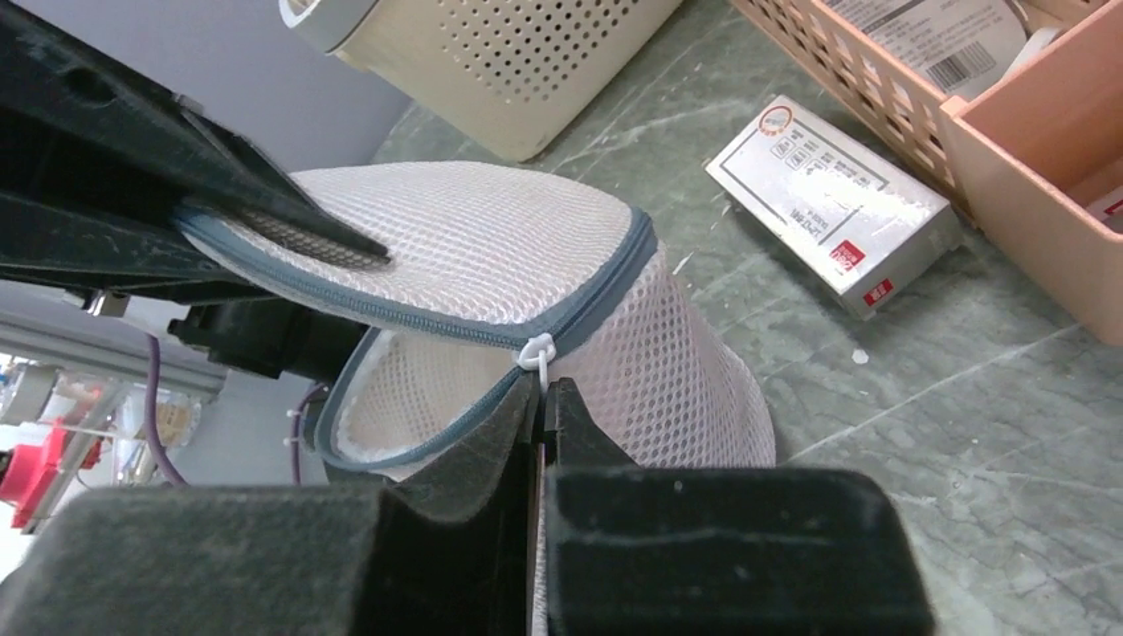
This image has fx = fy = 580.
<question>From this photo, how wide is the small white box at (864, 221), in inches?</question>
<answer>2.1in</answer>
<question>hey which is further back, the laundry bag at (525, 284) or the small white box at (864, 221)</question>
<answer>the small white box</answer>
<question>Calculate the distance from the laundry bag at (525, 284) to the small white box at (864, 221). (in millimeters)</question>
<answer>168mm</answer>
